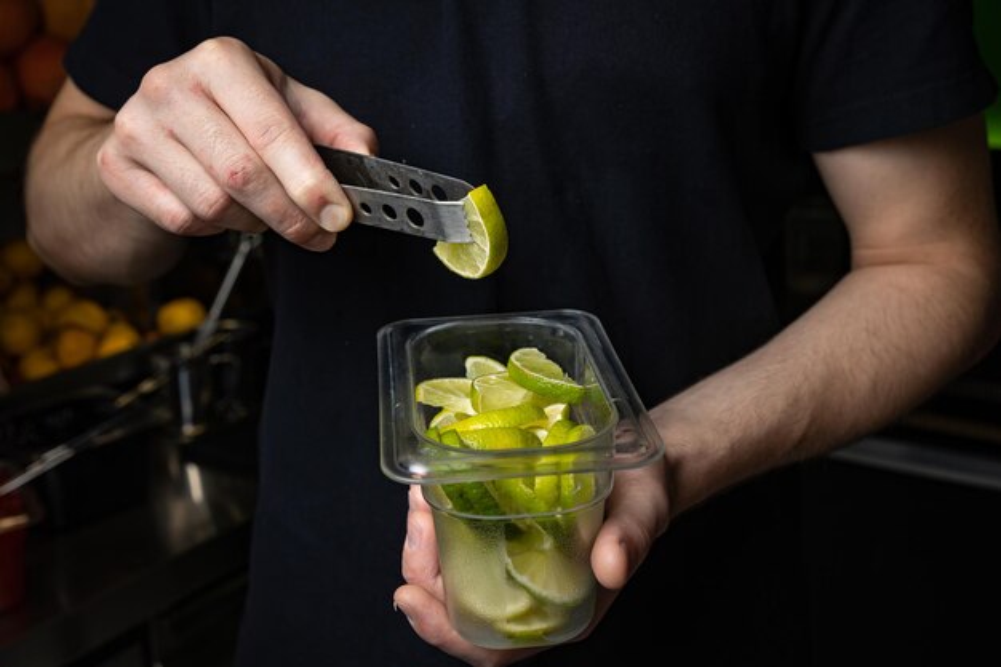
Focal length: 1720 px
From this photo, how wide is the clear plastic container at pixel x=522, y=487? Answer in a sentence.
The real width of the clear plastic container at pixel x=522, y=487 is roughly 15.1cm.

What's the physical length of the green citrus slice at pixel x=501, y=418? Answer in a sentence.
In real life, the green citrus slice at pixel x=501, y=418 is about 5.9cm long.

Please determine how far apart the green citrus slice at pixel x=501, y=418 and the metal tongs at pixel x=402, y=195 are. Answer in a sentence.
The segment joining the green citrus slice at pixel x=501, y=418 and the metal tongs at pixel x=402, y=195 has a length of 14.0cm.

